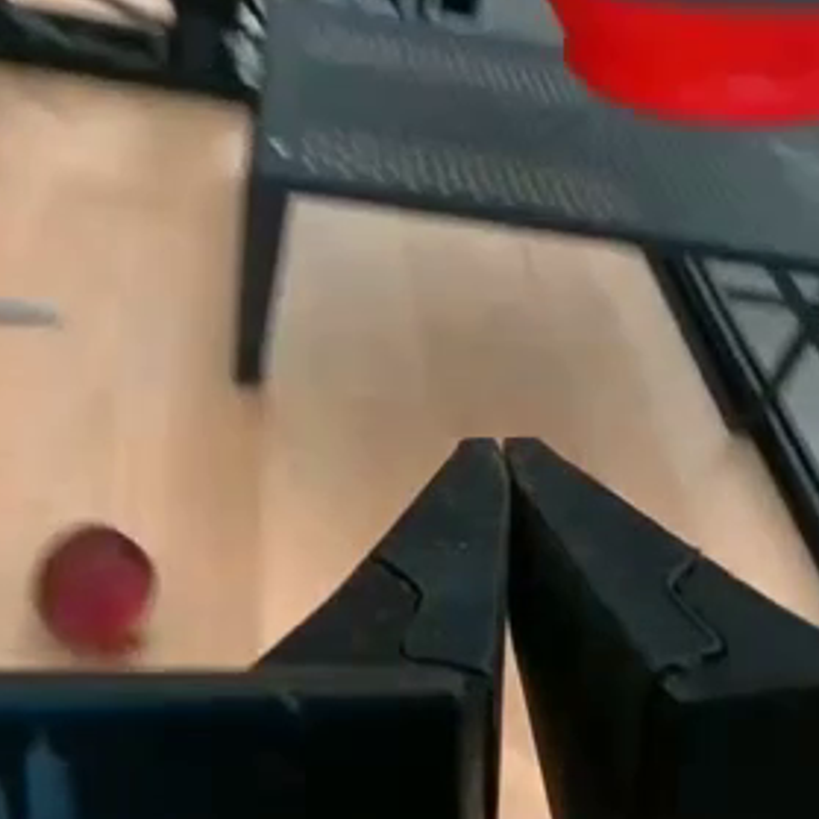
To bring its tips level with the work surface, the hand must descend 28.2 centimeters.
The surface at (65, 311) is 0.0 centimeters above the work surface.
